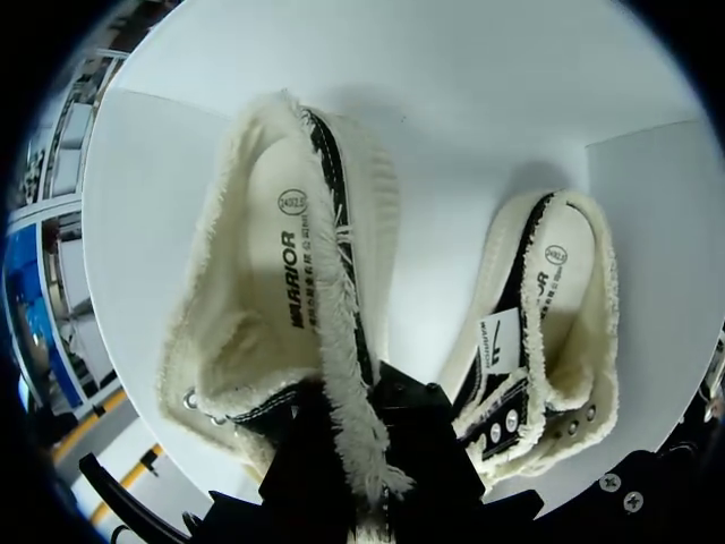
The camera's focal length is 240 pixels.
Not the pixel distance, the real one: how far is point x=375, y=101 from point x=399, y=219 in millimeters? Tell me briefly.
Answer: Straight line: 91 millimetres.
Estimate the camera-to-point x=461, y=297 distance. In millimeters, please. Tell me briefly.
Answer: Roughly 160 millimetres from the viewpoint.
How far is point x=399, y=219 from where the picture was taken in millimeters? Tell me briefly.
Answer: Approximately 153 millimetres.
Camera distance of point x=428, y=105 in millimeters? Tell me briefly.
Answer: 131 millimetres.
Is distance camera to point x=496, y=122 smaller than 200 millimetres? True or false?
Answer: True.
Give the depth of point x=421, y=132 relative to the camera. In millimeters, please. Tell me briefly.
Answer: The camera is 136 millimetres from point x=421, y=132.
